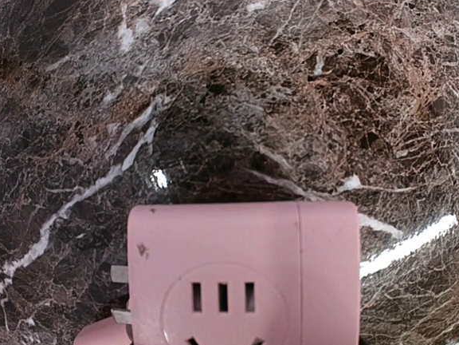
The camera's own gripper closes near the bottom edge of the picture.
Tell me the horizontal and vertical moves to align the end effector with the pink charger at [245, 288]. Roughly is fine.
2 millimetres left / 35 millimetres up

